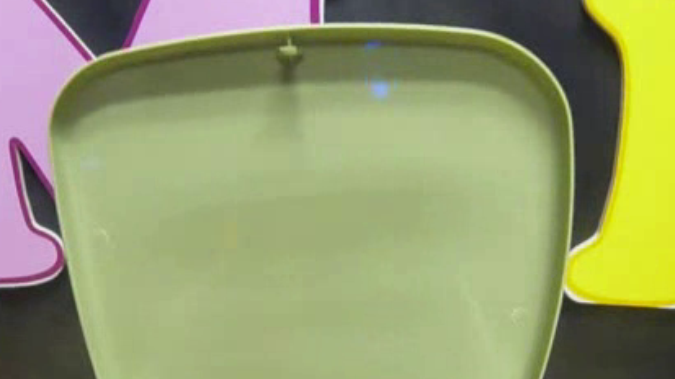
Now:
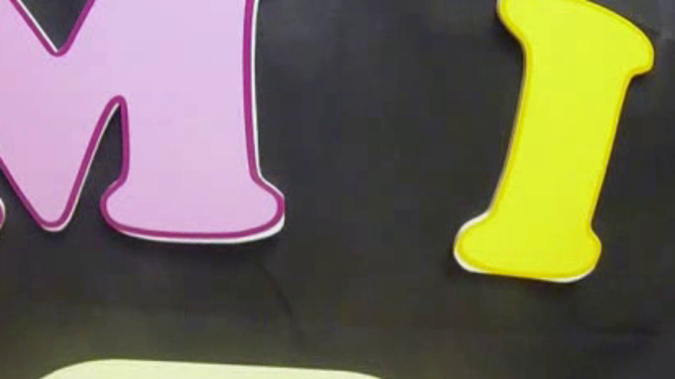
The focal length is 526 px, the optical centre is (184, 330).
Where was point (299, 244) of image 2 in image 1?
hidden
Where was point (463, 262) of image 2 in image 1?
[571, 292]
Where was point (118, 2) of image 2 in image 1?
[169, 13]
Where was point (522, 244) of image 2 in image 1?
[632, 268]
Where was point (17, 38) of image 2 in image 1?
[62, 60]
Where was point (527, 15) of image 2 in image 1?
[614, 7]
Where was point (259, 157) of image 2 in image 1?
hidden
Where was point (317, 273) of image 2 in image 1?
hidden
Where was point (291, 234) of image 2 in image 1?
hidden
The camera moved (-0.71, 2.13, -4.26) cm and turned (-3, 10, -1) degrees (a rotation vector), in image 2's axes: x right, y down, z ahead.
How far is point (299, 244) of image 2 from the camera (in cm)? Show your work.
Same point in image 1: hidden, so can't triangulate
Depth ≈ 43.4 cm
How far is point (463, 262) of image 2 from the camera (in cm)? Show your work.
Same point in image 1: (571, 292)
Lens distortion: too large to triangulate
Depth ≈ 42.0 cm
